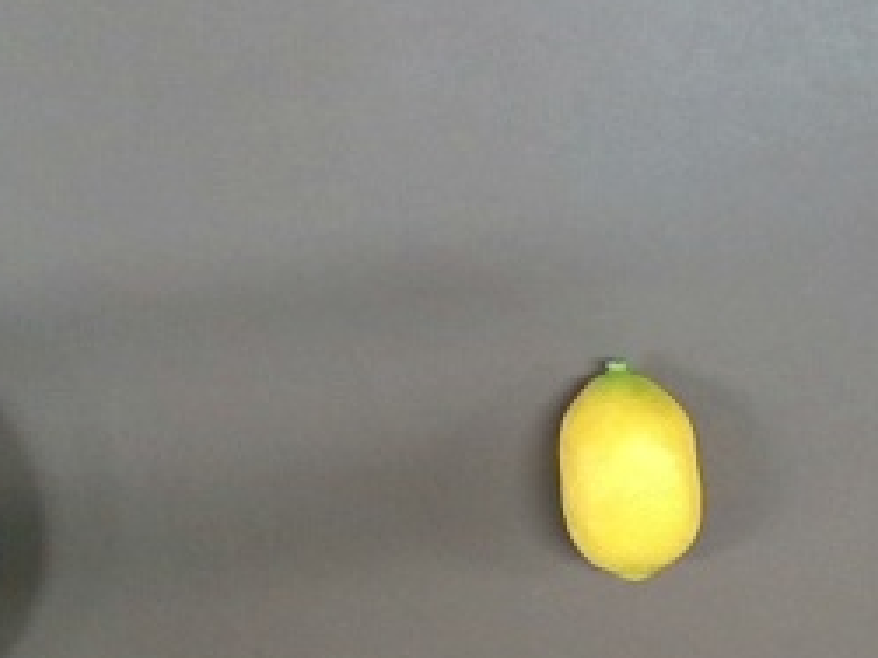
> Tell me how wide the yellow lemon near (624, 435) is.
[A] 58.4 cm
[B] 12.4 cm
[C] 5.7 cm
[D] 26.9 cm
C
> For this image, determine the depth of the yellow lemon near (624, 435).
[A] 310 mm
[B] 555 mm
B
